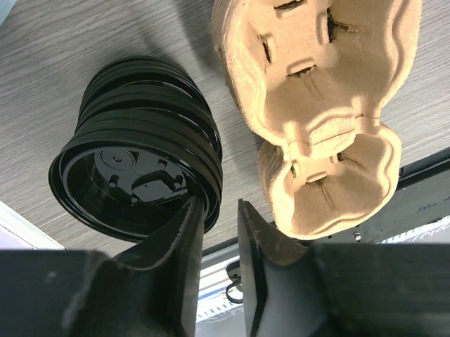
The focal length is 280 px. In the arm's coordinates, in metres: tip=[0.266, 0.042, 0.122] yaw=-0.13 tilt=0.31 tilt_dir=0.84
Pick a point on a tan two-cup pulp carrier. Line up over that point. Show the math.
Tan two-cup pulp carrier: pixel (314, 67)
Spot straight below the gripper: (216, 190)
Gap right in the picture ≈ 0.081 m
Gap up in the picture ≈ 0.049 m
Picture right, in the arm's axes = (cos(yaw), sin(yaw)) = (cos(-0.13), sin(-0.13)) = (0.992, -0.130)
Picture up, in the arm's axes = (-sin(yaw), cos(yaw)) = (0.130, 0.992)
Move = gap right · picture right + gap up · picture up = 0.081 · (0.992, -0.130) + 0.049 · (0.130, 0.992) = (0.087, 0.038) m
Target = tip + move = (0.266, 0.042) + (0.087, 0.038) = (0.353, 0.080) m
Distance to move = √(0.087² + 0.038²) = 0.095 m
Already lined up (within 0.02 m)? 0.095 ≥ 0.02, so no
